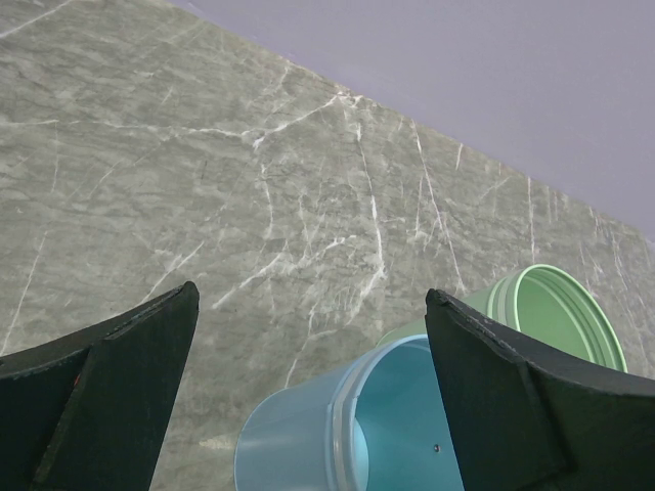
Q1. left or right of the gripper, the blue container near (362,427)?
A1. Right.

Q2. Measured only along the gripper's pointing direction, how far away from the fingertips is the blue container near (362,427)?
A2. 0.9 cm in the pointing direction.

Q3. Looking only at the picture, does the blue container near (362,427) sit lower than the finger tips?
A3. Yes.

